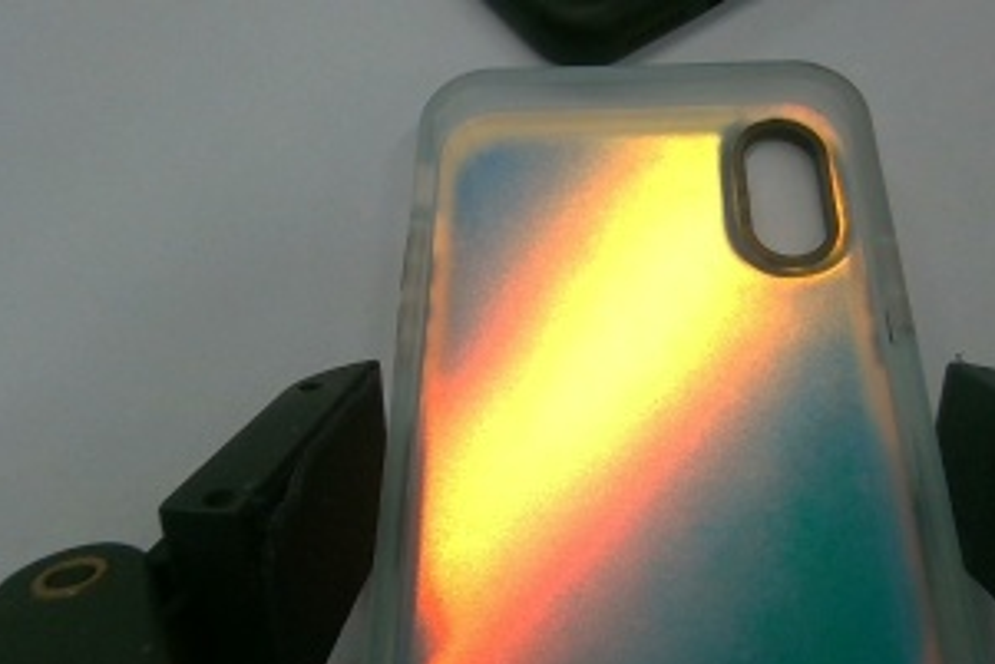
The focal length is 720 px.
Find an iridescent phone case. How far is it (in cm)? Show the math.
Pixel: (662, 480)
Edges: (391, 427), (930, 427)
Apparent span = 930 − 391 = 539 px
True span ≈ 6.6 cm
Depth = focal length × true span ÷ apparent span = 720 × 6.6 ÷ 539 = 8.8 cm
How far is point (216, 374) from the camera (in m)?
0.112
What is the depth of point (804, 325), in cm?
9.2
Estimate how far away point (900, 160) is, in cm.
12.9
